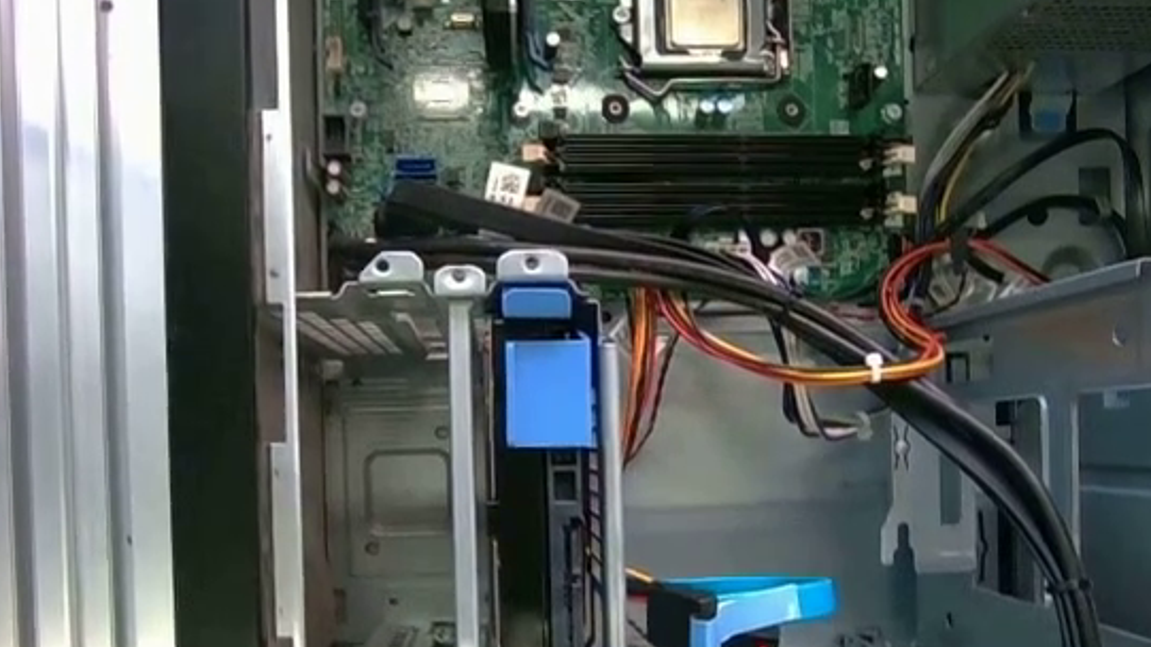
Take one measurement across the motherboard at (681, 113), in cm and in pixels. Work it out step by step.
True size ~ 24.4 cm
Endpoints: (322, 113), (905, 113)
Apparent size = 905 - 322 = 583 px
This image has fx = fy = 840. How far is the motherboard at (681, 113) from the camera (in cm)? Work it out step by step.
Depth = focal length * true size / apparent size = 840 * 24.4 / 583 = 35.2 cm
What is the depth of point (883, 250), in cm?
35.7
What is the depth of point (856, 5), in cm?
35.5
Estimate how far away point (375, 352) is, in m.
0.33
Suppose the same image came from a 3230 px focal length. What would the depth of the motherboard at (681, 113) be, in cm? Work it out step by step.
Depth = focal length * true size / apparent size = 3230 * 24.4 / 583 = 135.2 cm
